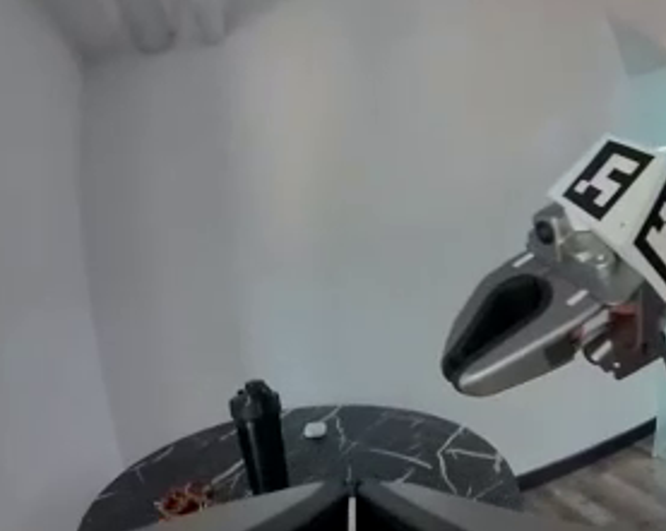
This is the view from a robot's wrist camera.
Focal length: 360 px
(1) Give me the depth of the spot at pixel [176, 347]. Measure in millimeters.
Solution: 1094 mm
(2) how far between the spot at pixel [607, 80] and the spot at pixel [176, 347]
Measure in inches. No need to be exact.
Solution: 78 in
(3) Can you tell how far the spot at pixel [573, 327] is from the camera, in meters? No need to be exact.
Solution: 0.19 m
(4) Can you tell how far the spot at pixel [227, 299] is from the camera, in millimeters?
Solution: 1101 mm
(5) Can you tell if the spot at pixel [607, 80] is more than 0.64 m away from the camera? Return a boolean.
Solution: true
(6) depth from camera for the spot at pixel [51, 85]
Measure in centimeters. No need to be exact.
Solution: 90 cm
